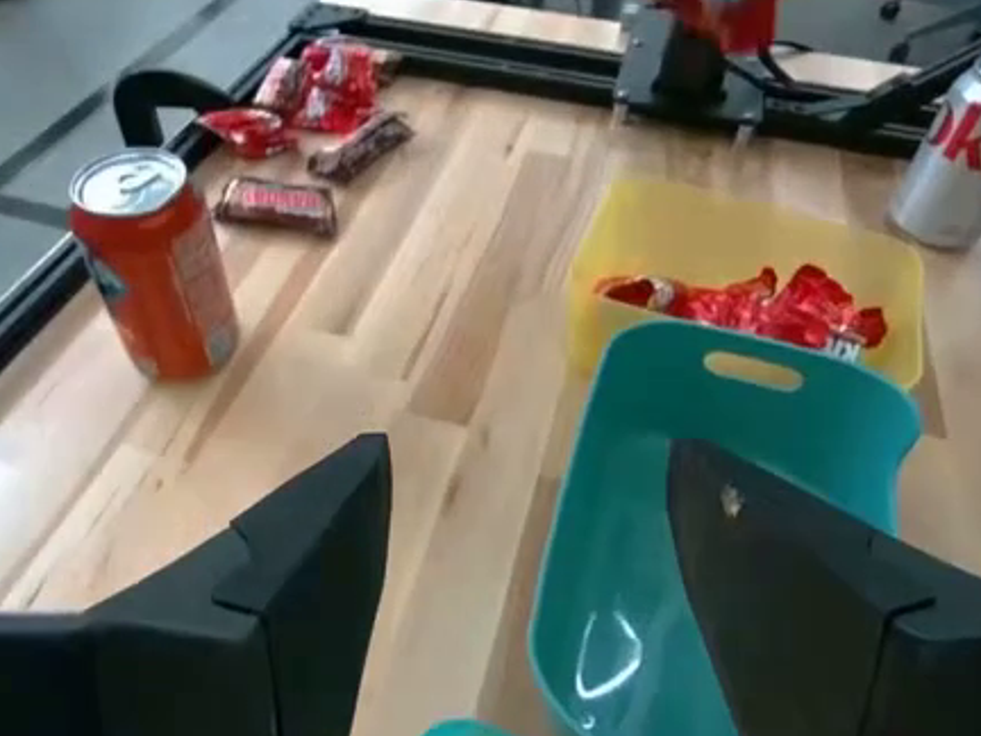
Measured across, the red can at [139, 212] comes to 61 mm.
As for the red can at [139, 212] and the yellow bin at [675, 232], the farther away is the yellow bin.
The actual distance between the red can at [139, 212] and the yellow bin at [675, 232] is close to 324 mm.
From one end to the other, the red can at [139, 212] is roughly 129 mm.
